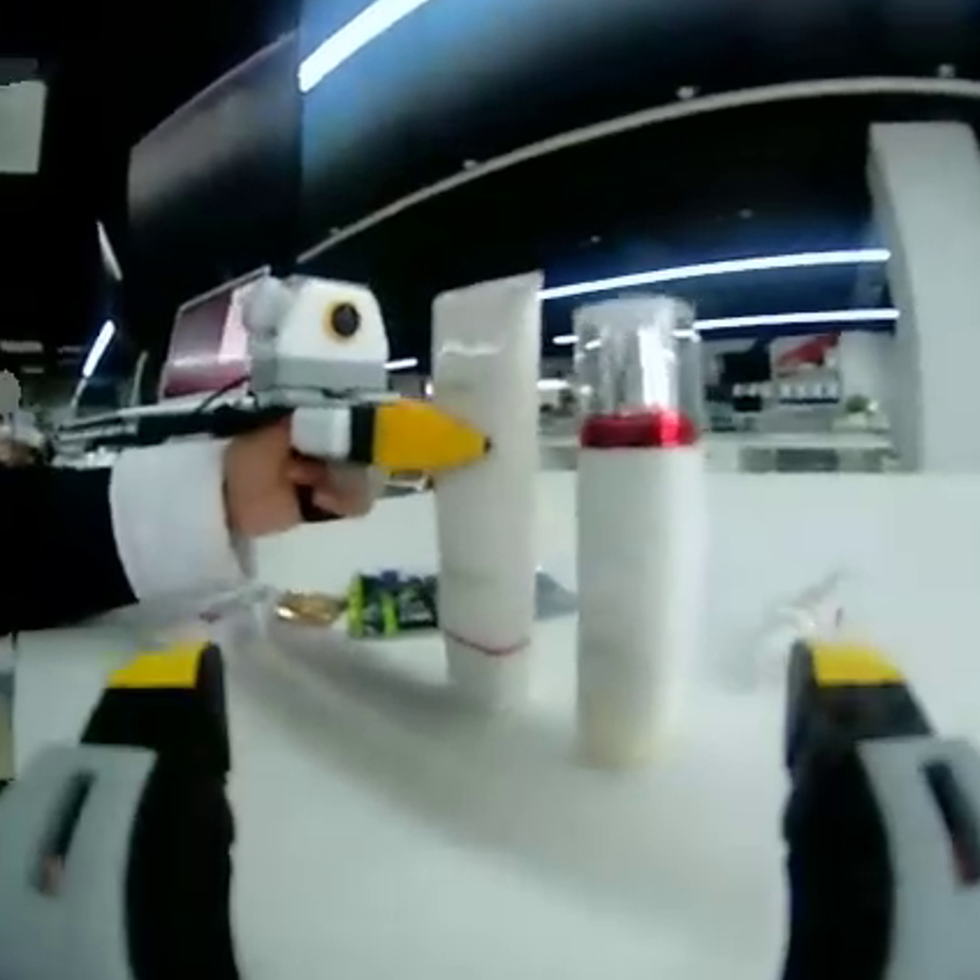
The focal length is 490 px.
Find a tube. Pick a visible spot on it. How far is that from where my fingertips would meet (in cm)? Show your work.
Where the fingertips would meet: at (545, 638), depth ≈ 12.8 cm
Tube: at (485, 364), depth ≈ 19.3 cm
Forward = object depth - fingertip depth = 19.3 - 12.8 = 6.5 cm
Right of the fingertips ≈ -1.9 cm
Down from the fingertips ≈ -8.6 cm
Distance = sqrt(forward^2 + right^2 + down^2) = sqrt(6.5^2 + (-1.9)^2 + (-8.6)^2) = 10.9 cm
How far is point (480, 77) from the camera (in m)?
2.139
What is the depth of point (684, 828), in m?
0.115
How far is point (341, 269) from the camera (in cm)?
484.9
